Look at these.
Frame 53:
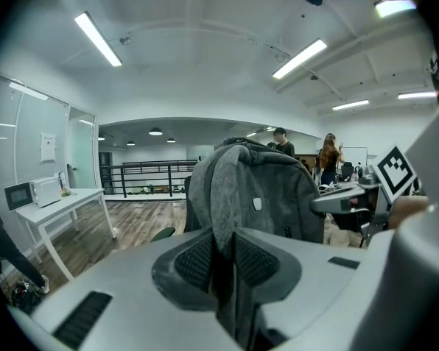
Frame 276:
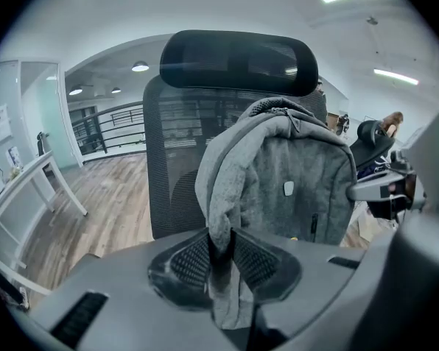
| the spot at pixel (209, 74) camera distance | 0.7 feet |
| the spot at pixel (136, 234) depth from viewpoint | 2.6 feet |
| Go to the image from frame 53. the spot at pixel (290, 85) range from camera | 8.5 feet |
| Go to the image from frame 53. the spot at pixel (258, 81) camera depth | 9.7 feet |
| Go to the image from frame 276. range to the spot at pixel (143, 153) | 7.1 feet |
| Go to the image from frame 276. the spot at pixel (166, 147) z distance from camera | 0.9 feet |
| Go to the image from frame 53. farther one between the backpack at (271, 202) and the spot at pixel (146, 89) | the spot at pixel (146, 89) |
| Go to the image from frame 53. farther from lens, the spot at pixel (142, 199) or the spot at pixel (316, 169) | the spot at pixel (316, 169) |
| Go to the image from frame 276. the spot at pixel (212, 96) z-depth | 0.8 feet |
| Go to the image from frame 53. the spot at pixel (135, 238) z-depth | 4.6 feet |
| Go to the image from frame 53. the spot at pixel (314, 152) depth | 14.4 feet |
